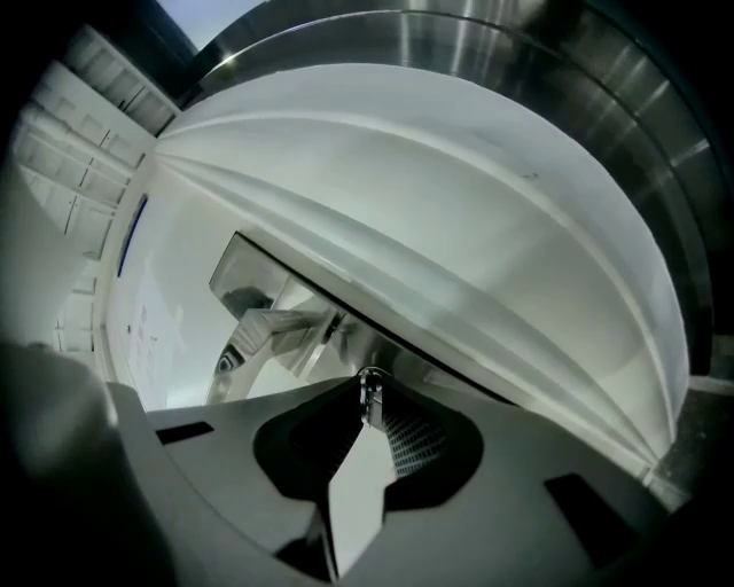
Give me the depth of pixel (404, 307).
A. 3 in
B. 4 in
B. 4 in
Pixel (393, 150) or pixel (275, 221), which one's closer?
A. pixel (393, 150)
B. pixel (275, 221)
A. pixel (393, 150)
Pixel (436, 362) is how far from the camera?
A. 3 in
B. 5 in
B. 5 in
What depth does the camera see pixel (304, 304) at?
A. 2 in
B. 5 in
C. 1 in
B. 5 in
